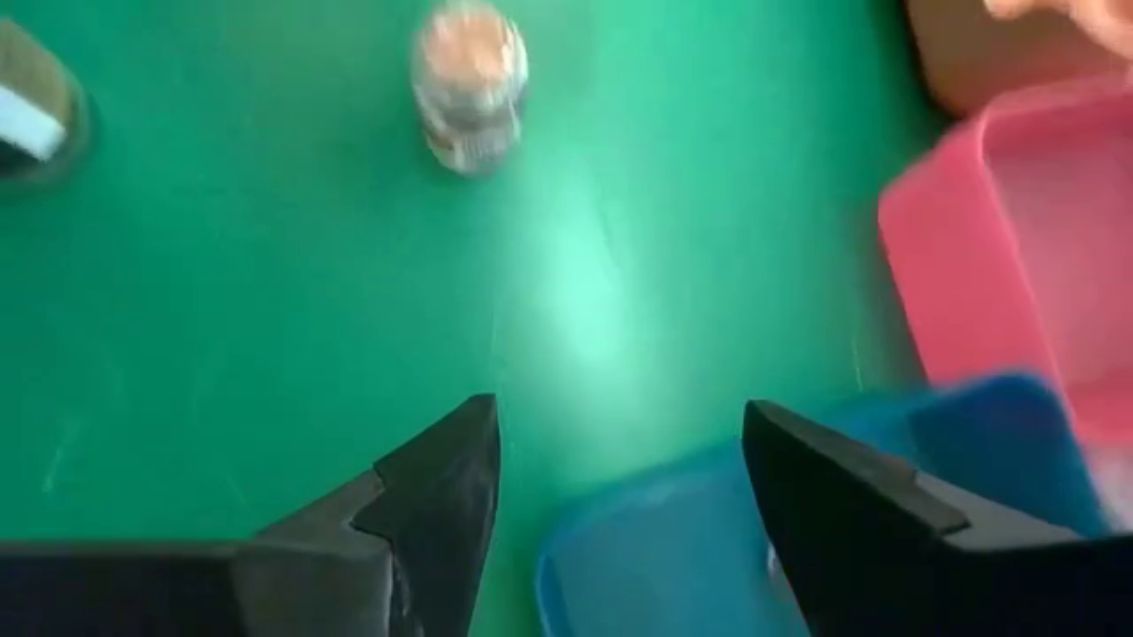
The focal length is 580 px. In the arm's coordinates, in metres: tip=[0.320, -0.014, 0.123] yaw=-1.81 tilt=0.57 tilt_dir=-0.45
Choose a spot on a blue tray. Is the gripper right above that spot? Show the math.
Blue tray: at (744, 529)
Where the gripper would land: (557, 427)
Offset right in the picture ≈ 0.078 m
Offset up in the picture ≈ -0.041 m
Picture right, in the arm's axes = (cos(yaw), sin(yaw)) = (cos(-1.81), sin(-1.81)) = (-0.237, -0.972)
Picture up, in the arm's axes = (-sin(yaw), cos(yaw)) = (0.972, -0.237)
Move = offset right * picture right + offset up * picture up = 0.078 * (-0.237, -0.972) + (-0.041) * (0.972, -0.237) = (-0.058, -0.066) m
Goal = tip + move = (0.320, -0.014) + (-0.058, -0.066) = (0.262, -0.080) m
Distance to move = sqrt((-0.058)^2 + (-0.066)^2) = 0.088 m
Lined up (within 0.02 m)? 0.088 >= 0.02, so no
